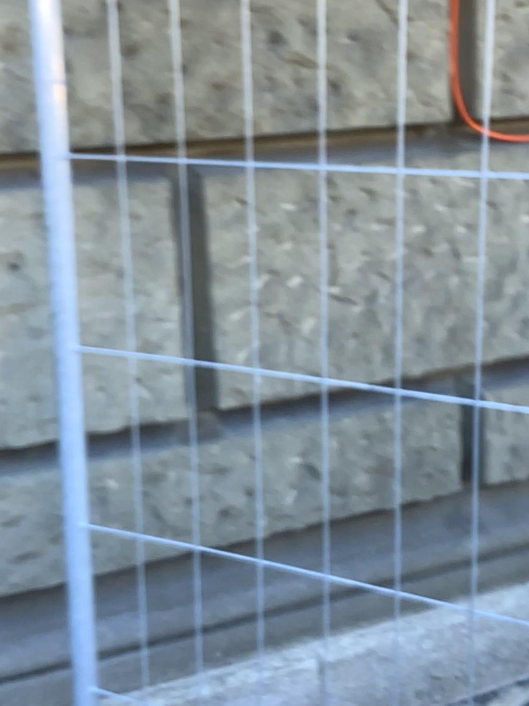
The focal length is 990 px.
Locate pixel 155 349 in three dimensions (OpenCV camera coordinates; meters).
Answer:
(-0.20, -0.01, 1.81)

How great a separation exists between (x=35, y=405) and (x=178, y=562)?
45cm

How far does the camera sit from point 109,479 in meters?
1.88

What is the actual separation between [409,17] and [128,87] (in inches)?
21.7

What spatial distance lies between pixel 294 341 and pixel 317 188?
289 millimetres

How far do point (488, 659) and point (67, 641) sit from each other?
905 millimetres

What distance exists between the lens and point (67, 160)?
1.65 metres

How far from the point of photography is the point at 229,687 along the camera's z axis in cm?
200

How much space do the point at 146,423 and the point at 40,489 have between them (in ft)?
0.72

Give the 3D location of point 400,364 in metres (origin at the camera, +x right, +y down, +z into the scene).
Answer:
(0.28, 0.02, 2.02)

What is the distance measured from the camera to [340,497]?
2.05 metres

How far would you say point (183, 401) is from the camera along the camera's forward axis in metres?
1.85

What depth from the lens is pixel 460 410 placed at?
2.06m

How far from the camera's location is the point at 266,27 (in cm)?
175

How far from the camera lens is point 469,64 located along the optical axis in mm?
1931

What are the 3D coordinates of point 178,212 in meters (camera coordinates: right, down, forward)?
(-0.14, -0.23, 1.64)

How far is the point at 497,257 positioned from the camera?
2044 mm
